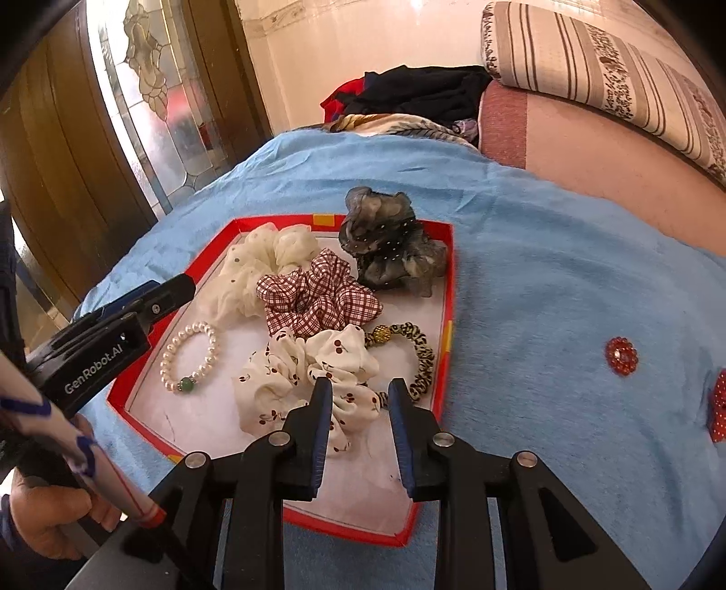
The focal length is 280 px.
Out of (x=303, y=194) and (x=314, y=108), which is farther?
(x=314, y=108)

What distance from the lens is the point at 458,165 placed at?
1.375 feet

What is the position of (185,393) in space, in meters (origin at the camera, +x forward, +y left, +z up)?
(0.192, 0.144, -0.067)

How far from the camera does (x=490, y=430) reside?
0.15 metres

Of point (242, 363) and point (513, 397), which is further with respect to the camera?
point (242, 363)

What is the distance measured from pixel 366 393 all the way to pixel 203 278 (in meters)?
0.24

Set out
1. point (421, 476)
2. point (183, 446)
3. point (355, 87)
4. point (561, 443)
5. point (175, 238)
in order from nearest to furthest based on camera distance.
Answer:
1. point (421, 476)
2. point (561, 443)
3. point (183, 446)
4. point (175, 238)
5. point (355, 87)

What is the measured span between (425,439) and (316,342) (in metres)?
0.10

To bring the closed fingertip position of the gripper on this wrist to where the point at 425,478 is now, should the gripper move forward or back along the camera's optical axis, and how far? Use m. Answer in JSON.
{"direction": "back", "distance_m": 0.064}

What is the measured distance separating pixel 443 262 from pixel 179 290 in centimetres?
19.8

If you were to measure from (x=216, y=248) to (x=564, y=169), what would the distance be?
603 mm

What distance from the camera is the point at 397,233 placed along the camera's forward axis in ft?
0.73

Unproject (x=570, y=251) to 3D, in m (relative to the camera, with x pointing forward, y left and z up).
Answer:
(0.242, -0.239, 0.069)

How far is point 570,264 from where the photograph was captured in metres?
0.23

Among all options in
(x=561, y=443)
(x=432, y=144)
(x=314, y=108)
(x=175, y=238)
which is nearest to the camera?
(x=561, y=443)

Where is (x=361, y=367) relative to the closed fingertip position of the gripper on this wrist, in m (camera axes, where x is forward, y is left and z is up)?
(0.025, -0.001, 0.006)

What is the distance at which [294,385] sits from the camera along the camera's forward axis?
153 mm

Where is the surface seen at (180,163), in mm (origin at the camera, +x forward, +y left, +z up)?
(716, 615, 520)

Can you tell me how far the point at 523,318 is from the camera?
20.4 cm

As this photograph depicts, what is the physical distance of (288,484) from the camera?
64mm

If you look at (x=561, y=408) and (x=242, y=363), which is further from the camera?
(x=242, y=363)

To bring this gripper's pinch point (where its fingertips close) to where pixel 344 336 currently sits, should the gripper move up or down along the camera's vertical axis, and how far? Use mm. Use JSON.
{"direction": "up", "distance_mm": 23}

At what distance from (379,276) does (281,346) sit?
0.322ft

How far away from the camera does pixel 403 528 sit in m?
0.12

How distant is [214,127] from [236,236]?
81.6cm

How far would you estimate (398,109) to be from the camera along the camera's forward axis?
0.51 meters

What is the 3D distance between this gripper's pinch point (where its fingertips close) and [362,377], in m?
0.03
